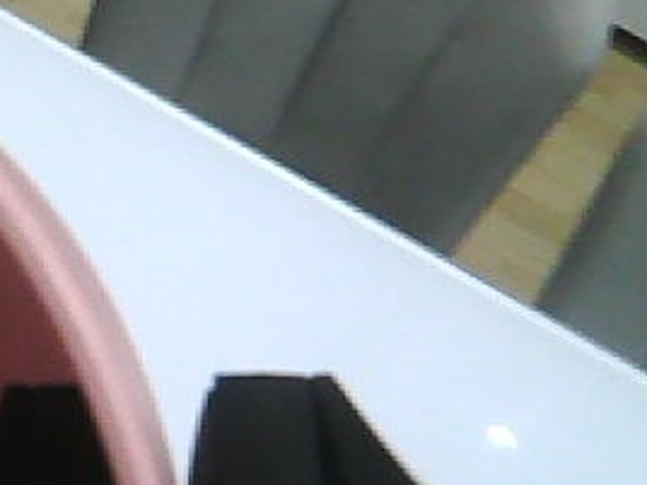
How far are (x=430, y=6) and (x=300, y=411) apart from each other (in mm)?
1072

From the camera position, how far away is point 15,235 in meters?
0.101

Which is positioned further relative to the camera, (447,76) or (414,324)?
(447,76)

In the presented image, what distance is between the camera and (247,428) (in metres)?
0.110

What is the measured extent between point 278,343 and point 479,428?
107 millimetres

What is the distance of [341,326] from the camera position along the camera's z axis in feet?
2.114

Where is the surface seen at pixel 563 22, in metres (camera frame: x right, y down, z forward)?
(0.203, -0.189, 1.049)

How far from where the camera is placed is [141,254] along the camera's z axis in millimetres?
627

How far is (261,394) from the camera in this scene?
0.117m

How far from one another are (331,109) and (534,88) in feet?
0.791

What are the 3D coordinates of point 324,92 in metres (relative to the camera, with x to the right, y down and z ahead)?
(0.002, -0.154, 1.233)

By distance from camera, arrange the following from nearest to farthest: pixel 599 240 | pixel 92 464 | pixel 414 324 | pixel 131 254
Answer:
pixel 92 464
pixel 131 254
pixel 414 324
pixel 599 240

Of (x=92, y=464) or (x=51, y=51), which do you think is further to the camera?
(x=51, y=51)

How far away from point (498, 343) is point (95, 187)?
23.9 centimetres

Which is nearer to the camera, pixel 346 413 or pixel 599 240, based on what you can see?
pixel 346 413

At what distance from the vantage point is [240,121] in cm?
126.3

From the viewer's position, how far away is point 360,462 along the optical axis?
0.103 m

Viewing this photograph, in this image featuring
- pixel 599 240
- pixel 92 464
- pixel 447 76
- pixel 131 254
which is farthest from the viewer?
pixel 447 76

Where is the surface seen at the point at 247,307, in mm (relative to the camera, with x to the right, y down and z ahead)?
(-40, 34, 627)

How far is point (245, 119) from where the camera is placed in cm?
126.1

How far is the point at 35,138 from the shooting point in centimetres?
66.4

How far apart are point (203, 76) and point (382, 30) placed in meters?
0.196

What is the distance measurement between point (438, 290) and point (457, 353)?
0.159 feet
